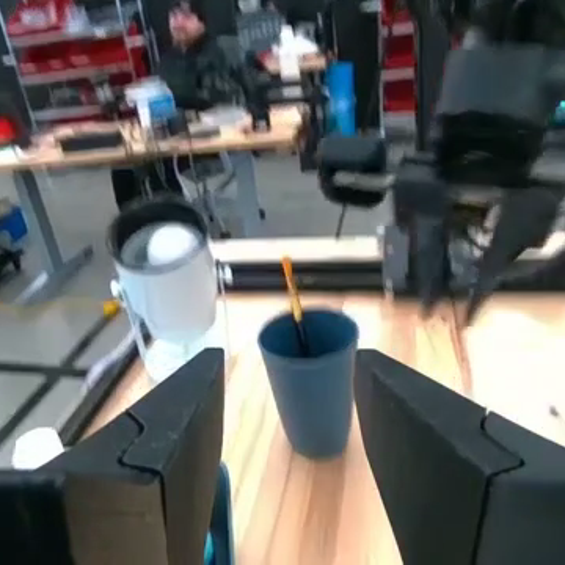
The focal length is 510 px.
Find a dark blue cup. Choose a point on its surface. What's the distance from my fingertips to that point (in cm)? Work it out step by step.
Where the fingertips would meet: at (293, 375), depth ≈ 11.0 cm
Dark blue cup: at (309, 379), depth ≈ 40.8 cm
Ahead = object depth - fingertip depth = 40.8 - 11.0 = 29.8 cm
Right of the fingertips ≈ 4.1 cm
Down from the fingertips ≈ 5.5 cm
Total distance = √(ahead² + right² + down²) = √(29.8² + 4.1² + 5.5²) = 30.6 cm
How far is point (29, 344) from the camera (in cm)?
233.1
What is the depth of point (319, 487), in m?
0.436
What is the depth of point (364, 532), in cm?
39.3
